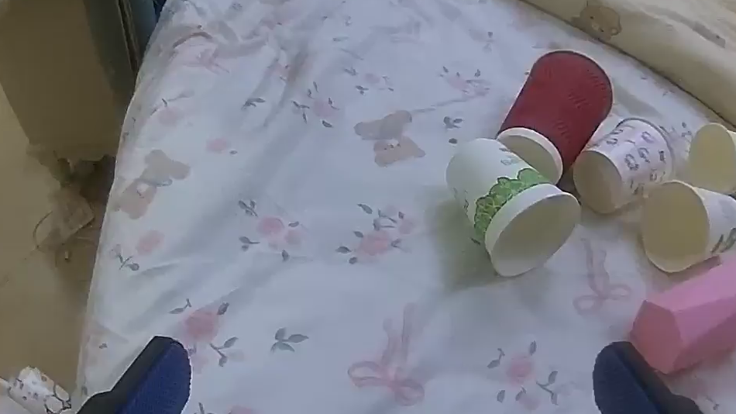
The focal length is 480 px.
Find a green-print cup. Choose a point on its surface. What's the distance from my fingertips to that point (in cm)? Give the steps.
Where the fingertips would meet: at (389, 332), depth ≈ 13.1 cm
Green-print cup: at (523, 218), depth ≈ 28.7 cm
Forward = object depth - fingertip depth = 28.7 - 13.1 = 15.6 cm
Right of the fingertips ≈ 8.2 cm
Down from the fingertips ≈ -2.8 cm
Distance = sqrt(forward^2 + right^2 + down^2) = sqrt(15.6^2 + 8.2^2 + (-2.8)^2) = 17.8 cm
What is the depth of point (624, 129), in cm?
36.6
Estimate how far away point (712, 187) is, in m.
0.371
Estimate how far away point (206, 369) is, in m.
0.245
